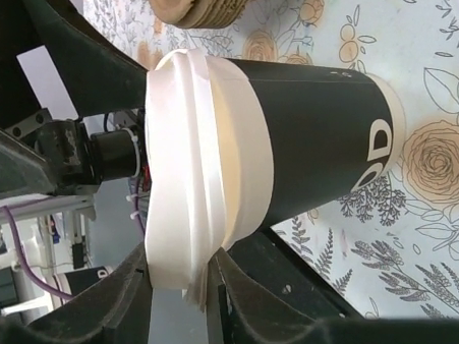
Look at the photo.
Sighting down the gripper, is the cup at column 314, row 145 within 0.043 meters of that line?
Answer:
Nope
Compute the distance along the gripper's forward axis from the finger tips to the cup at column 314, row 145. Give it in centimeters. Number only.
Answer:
4
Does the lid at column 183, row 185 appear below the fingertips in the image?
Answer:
Nope
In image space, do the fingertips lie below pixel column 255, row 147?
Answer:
Yep
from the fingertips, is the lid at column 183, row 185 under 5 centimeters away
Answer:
Yep
